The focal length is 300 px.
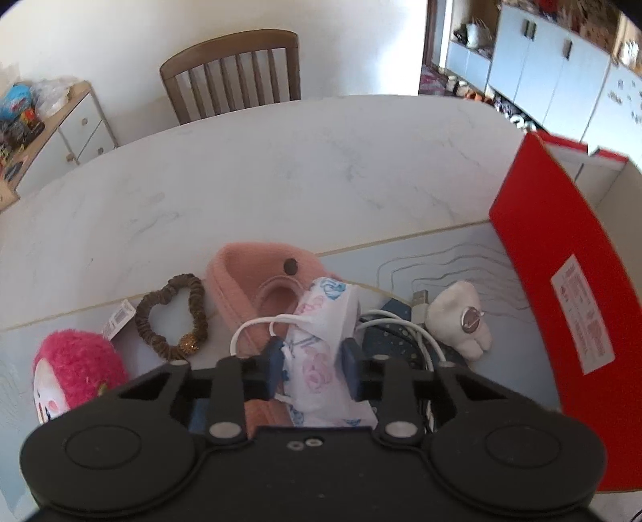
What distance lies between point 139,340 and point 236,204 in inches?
5.93

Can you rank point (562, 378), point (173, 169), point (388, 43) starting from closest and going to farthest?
point (562, 378), point (173, 169), point (388, 43)

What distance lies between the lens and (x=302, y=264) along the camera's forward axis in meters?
0.18

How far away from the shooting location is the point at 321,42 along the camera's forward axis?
2.576ft

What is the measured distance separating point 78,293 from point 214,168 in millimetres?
198

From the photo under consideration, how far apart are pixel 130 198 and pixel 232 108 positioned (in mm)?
723

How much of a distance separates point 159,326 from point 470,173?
33.7cm

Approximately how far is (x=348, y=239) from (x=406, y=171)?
0.364 ft

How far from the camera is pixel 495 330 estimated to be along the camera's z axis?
19.2 centimetres

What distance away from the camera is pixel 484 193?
26.7 centimetres

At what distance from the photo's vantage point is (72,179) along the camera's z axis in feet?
1.12

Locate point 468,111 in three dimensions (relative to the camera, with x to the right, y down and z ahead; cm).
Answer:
(23.3, -24.9, 36.6)

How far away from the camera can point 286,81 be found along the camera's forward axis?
813mm

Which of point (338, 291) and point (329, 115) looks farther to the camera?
point (329, 115)

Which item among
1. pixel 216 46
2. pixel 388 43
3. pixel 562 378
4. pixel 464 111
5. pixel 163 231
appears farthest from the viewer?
pixel 388 43

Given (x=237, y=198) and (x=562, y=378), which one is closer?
(x=562, y=378)

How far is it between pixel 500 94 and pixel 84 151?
8.242 ft

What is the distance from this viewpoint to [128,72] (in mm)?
664

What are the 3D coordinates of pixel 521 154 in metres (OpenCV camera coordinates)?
(0.158, -0.092, 0.177)

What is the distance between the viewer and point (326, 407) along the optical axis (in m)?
0.13

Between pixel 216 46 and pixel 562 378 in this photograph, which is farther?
pixel 216 46

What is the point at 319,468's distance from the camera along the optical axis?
4.9 centimetres

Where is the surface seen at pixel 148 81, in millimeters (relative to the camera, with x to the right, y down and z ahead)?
(-555, -636, 720)
